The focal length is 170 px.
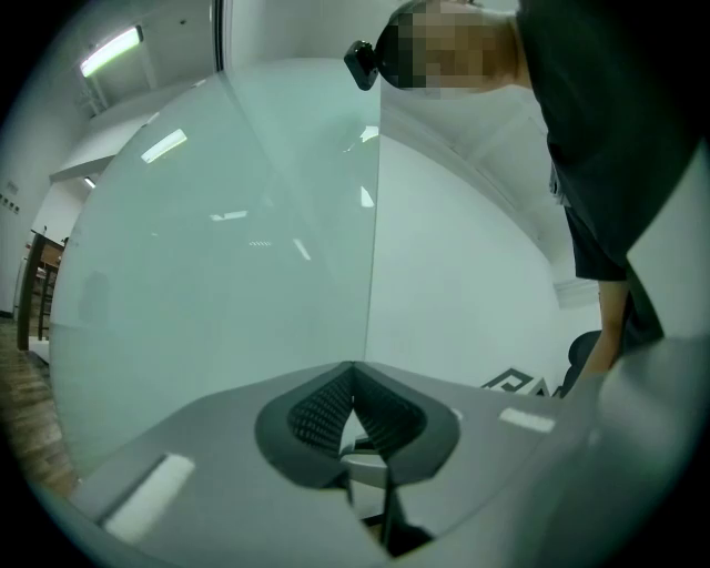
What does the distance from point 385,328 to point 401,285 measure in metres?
0.165

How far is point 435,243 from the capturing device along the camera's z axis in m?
0.671

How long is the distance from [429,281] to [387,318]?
9.19 inches

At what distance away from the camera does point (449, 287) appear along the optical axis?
0.648 meters

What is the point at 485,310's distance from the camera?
68.9cm

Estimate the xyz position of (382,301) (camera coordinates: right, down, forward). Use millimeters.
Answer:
(94, 67, 566)

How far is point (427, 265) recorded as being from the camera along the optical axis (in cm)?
63.8

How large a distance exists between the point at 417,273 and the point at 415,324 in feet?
0.635

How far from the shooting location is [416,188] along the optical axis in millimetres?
714

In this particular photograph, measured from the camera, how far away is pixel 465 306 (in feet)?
2.148

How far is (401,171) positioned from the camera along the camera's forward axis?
71.2cm

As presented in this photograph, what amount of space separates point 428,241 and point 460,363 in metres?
0.540

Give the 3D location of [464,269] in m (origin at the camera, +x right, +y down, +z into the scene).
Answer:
(0.504, -0.059, 0.692)

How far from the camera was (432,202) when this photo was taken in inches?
28.51
